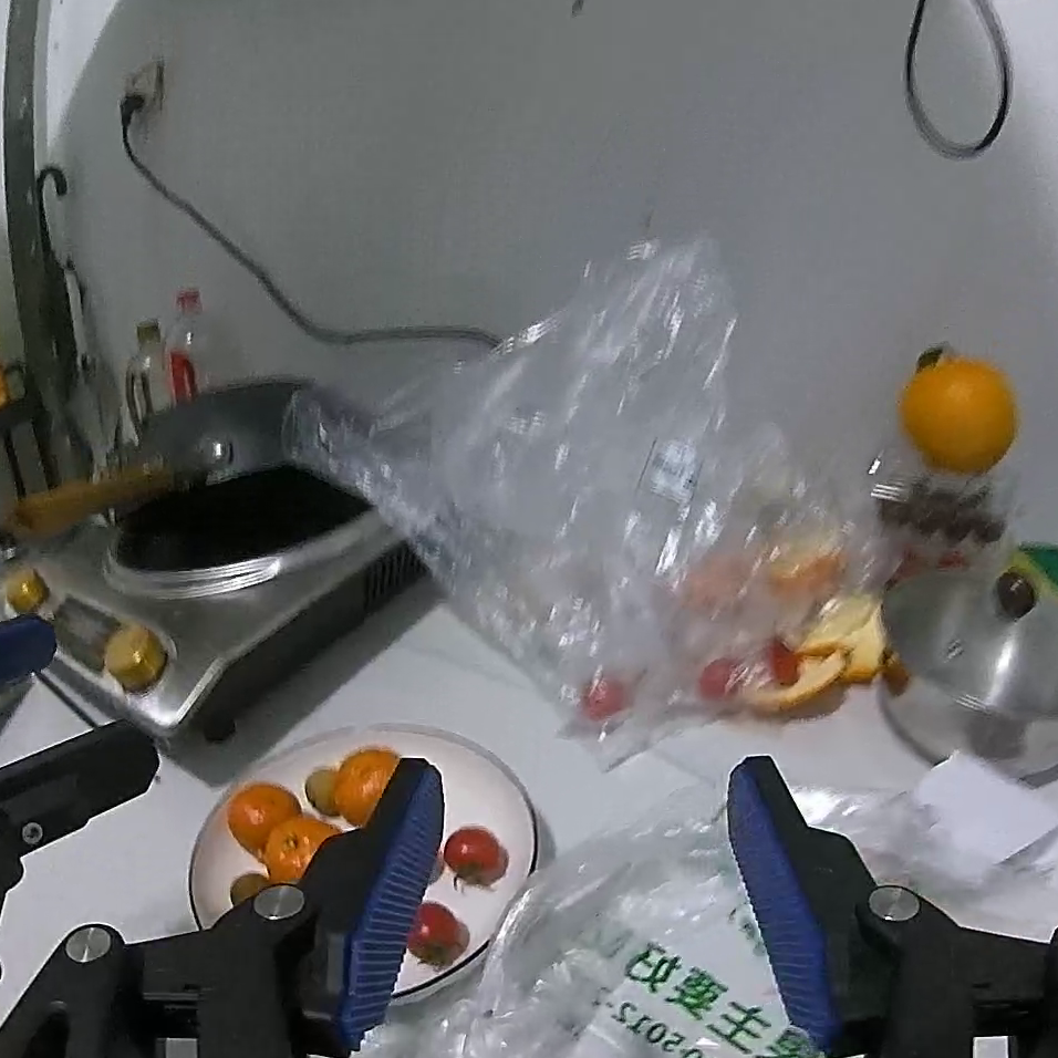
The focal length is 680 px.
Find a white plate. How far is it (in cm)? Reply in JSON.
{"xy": [480, 795], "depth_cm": 34.2}
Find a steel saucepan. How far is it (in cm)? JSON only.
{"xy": [1003, 674], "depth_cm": 35.6}
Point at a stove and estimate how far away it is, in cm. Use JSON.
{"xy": [179, 610], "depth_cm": 40.5}
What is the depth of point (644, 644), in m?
0.40
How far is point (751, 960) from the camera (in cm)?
26.9
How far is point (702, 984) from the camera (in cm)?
26.1
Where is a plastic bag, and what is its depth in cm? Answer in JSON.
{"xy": [622, 535], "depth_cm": 40.5}
